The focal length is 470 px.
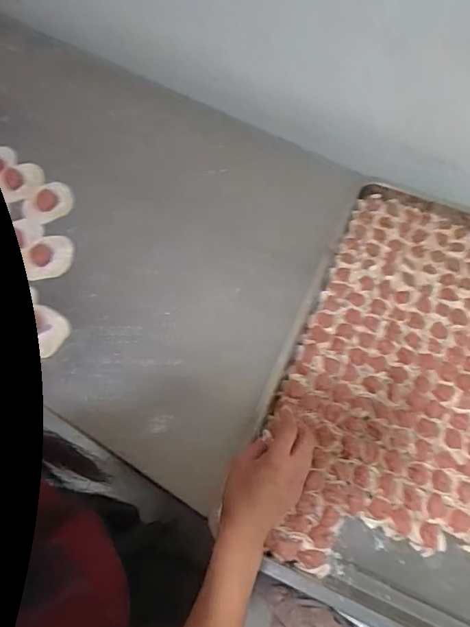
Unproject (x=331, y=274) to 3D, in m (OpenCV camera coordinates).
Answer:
(0.145, -0.058, 0.699)

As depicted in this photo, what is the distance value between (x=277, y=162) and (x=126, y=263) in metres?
0.320

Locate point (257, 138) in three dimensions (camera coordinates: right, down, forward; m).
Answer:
(0.041, -0.321, 0.860)

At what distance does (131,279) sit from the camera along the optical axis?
2.379ft

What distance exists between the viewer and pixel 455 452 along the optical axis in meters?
0.576

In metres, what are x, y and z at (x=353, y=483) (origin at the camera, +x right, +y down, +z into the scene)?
(0.143, 0.204, 0.562)

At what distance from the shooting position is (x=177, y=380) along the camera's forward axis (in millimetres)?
652

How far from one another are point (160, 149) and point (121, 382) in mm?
455

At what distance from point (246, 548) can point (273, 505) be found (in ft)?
0.149

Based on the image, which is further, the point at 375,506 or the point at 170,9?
the point at 170,9

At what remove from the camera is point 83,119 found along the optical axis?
91.3cm

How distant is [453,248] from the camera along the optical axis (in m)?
0.710

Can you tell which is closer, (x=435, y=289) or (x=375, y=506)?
(x=375, y=506)

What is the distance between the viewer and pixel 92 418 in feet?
2.047

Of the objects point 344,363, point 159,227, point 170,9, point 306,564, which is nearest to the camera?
point 306,564

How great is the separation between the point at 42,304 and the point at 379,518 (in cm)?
53.8

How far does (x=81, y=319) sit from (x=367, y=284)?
427 mm

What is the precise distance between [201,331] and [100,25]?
3.775 feet

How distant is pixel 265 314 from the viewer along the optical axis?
2.268 feet

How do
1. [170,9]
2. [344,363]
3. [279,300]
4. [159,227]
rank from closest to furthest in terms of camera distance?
[344,363] < [279,300] < [159,227] < [170,9]

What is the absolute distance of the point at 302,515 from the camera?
21.29 inches

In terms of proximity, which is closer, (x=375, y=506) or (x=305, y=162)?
(x=375, y=506)

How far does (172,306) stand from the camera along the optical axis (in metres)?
0.710
